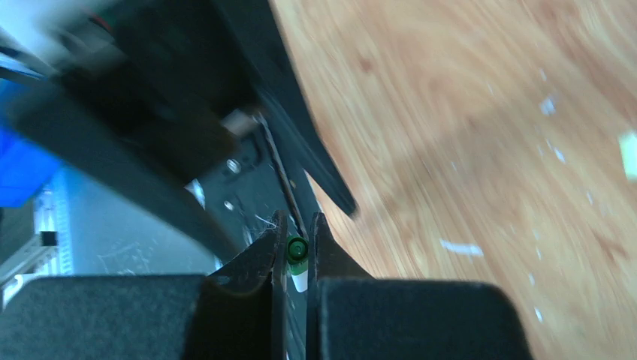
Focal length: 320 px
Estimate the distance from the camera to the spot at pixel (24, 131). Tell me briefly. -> About 10.6 cm.
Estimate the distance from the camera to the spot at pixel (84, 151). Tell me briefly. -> About 11.7 cm.
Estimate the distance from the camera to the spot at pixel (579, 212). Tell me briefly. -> About 24.2 cm.
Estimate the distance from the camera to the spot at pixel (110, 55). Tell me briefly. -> About 12.3 cm.
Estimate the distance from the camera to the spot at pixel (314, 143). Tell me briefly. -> About 14.9 cm.
